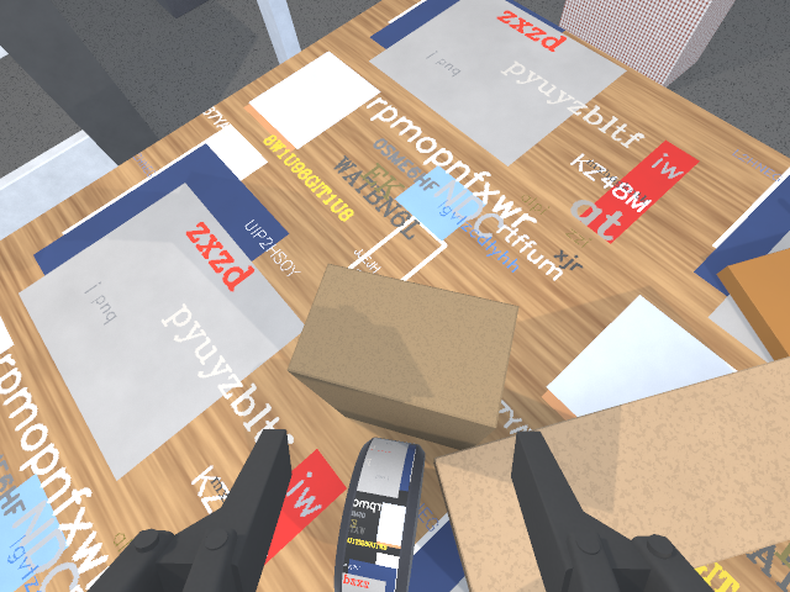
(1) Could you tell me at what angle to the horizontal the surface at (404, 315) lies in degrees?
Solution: 0°
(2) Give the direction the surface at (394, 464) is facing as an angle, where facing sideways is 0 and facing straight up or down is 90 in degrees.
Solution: 47°
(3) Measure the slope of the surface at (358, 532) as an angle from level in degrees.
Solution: 4°
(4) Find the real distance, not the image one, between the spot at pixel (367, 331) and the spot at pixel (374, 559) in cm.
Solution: 10.7 cm
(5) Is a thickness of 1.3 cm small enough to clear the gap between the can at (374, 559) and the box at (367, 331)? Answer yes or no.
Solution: No
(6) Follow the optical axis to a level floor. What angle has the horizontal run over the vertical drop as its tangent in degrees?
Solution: 24°
